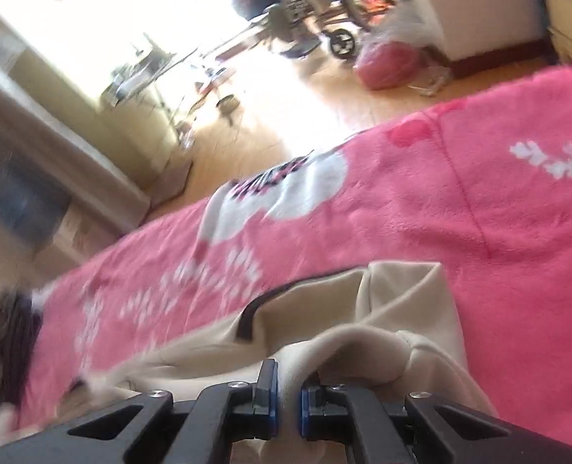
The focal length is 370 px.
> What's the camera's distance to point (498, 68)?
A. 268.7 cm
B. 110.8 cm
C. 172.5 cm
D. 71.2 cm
B
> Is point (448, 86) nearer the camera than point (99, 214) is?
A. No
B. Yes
B
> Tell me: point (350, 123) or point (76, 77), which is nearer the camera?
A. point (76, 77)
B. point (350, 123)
B
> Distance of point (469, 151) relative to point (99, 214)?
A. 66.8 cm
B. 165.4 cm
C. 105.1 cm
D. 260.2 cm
B
